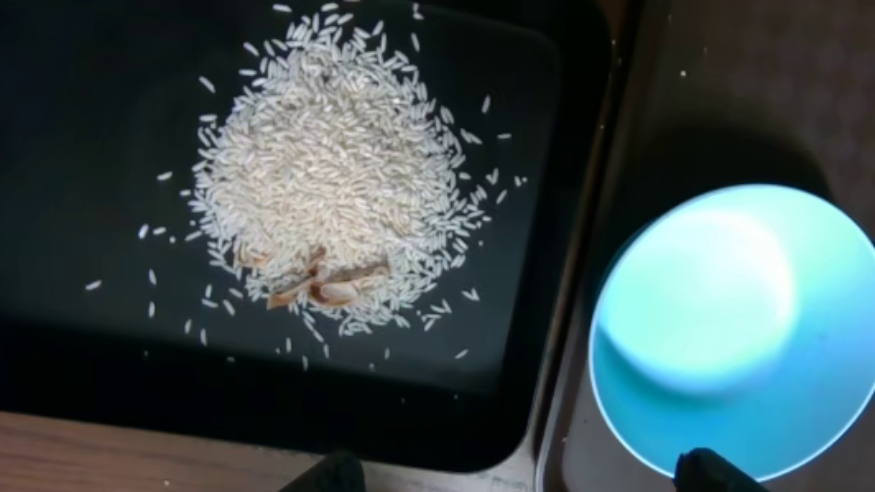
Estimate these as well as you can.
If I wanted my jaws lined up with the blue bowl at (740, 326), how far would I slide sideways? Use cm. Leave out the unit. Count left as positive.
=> -10.5
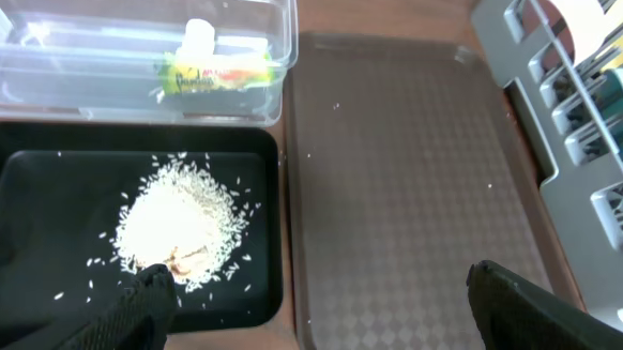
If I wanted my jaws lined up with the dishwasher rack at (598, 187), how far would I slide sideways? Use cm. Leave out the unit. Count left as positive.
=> -30.0
